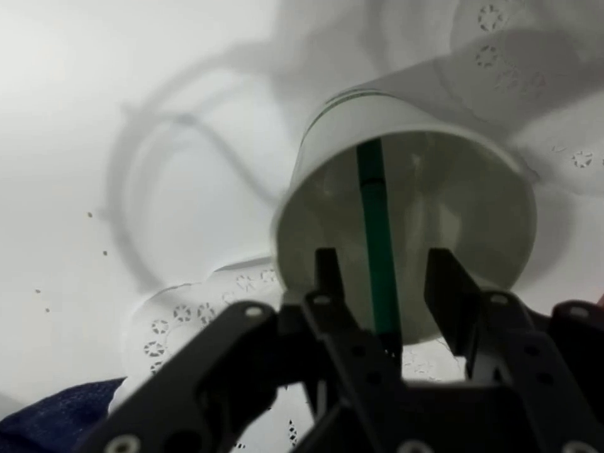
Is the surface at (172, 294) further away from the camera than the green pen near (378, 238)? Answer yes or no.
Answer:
Yes.
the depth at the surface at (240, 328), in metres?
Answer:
Roughly 0.112 metres.
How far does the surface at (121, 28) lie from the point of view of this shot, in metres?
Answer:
Roughly 0.211 metres.
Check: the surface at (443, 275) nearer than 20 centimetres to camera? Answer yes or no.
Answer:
Yes.
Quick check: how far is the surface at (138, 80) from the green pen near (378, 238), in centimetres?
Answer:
Roughly 13.7 centimetres.
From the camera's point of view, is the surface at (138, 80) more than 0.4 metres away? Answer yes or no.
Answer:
No.
